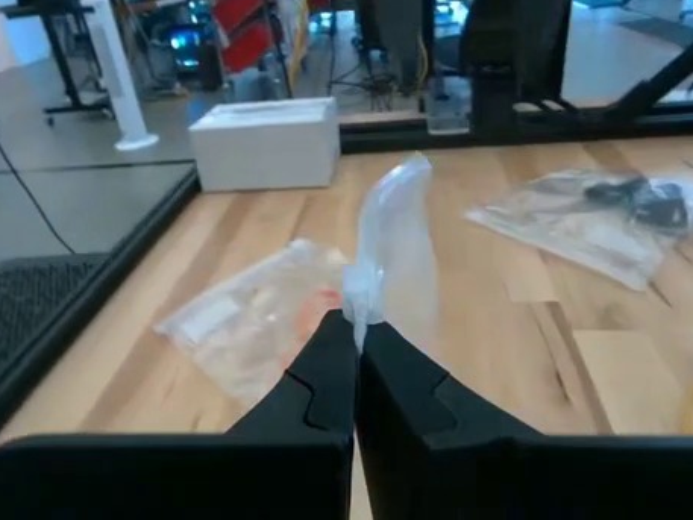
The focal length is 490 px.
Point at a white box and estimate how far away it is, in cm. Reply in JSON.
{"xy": [267, 141], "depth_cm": 54.8}
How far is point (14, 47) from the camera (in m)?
4.583
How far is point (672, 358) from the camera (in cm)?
29.1
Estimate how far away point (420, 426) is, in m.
0.061
